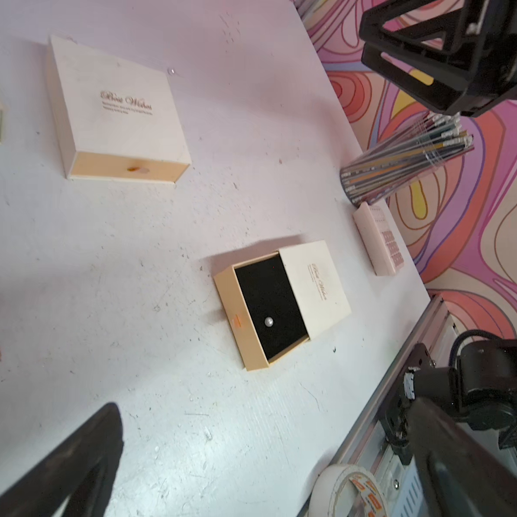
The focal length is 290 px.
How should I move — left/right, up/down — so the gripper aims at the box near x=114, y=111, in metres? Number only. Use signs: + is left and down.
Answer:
0.114, -0.080
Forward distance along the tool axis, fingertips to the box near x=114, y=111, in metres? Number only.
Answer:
0.186
